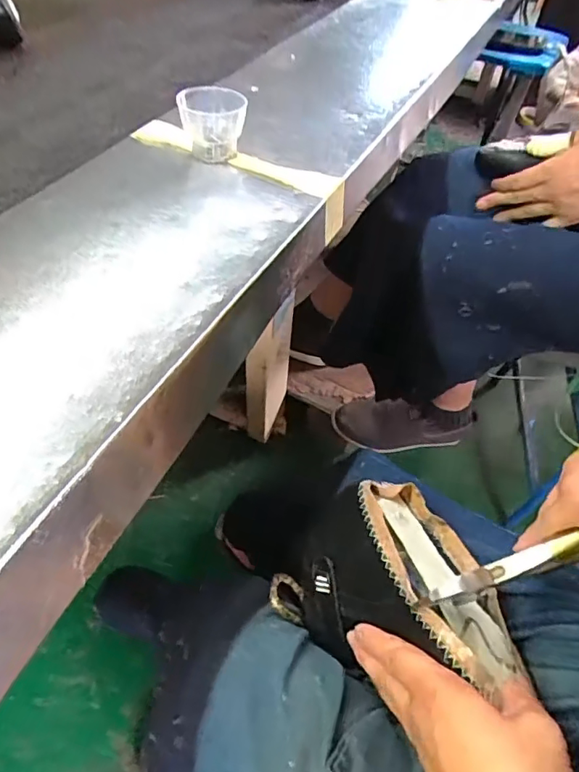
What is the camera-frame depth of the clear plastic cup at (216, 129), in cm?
51.0
